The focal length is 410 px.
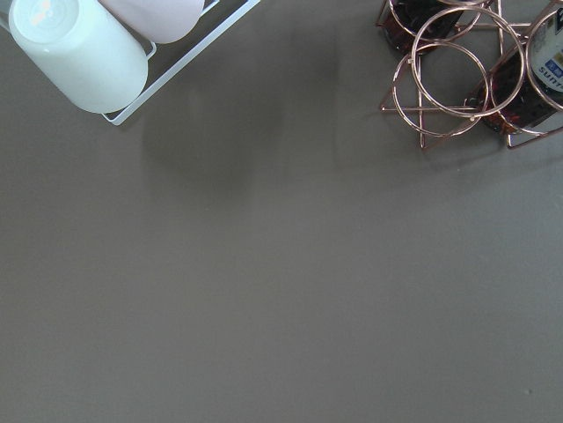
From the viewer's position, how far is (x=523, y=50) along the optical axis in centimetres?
31.4

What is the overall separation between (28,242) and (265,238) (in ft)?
0.796

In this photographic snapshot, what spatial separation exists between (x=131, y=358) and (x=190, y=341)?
2.40 inches

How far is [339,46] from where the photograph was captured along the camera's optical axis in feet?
1.418

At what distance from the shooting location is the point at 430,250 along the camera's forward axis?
0.416 meters

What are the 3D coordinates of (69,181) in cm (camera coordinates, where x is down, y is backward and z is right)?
(-3.3, -42.3, -21.9)

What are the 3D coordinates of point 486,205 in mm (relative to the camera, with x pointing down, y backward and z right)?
(-8, -419, 210)

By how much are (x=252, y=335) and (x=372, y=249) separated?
148 millimetres

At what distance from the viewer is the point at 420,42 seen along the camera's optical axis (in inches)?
14.95

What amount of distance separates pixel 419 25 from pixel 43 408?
20.19 inches

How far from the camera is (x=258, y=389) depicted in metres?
0.406

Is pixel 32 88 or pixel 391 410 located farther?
pixel 32 88

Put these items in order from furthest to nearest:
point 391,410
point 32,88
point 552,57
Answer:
point 32,88 > point 391,410 > point 552,57

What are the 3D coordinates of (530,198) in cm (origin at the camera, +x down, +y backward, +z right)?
(-1.6, -41.9, 25.6)

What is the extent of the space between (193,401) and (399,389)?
20.5cm

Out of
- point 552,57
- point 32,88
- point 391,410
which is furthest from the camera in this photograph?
point 32,88

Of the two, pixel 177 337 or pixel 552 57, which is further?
pixel 177 337

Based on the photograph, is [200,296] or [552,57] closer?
[552,57]

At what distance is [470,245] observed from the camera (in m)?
0.416

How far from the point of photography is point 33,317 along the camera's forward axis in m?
0.412

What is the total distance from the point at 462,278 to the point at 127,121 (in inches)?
14.99

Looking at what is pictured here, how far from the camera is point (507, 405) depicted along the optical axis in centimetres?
40.3

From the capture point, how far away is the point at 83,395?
1.332 ft
